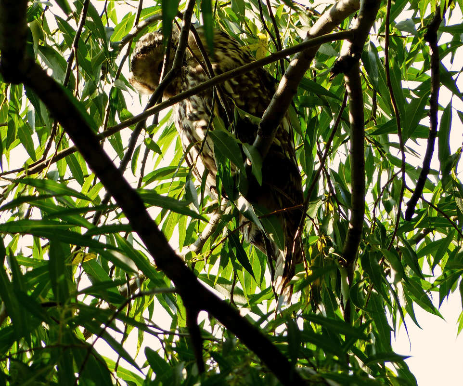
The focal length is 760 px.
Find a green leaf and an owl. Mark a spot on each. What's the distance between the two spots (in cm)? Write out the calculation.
Green leaf: pixel (445, 144), depth ~ 99.0 cm
Owl: pixel (242, 128), depth ~ 120.7 cm
Difference in the image plane ~ 26.4 cm
Depth difference = 120.7 - 99.0 = 21.7 cm
Distance = sqrt(difference in the image plane**2 + depth difference**2) = sqrt(26.4**2 + 21.7**2) = 34.2 cm
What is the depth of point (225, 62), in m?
1.31
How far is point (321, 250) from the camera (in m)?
0.94
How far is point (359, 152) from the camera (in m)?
0.94
